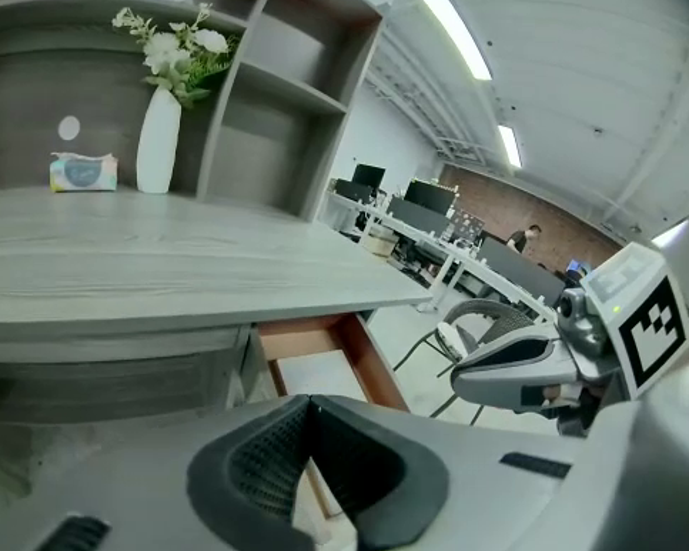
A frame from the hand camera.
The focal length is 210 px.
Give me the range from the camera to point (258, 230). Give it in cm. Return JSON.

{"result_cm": 30.7}

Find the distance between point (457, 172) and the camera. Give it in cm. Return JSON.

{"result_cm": 483.5}

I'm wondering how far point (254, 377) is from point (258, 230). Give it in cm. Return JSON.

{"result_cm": 21.2}

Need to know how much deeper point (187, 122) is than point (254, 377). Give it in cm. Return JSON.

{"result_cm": 12.3}

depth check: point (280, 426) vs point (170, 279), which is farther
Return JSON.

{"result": "point (170, 279)"}

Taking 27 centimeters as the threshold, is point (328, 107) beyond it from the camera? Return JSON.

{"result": true}

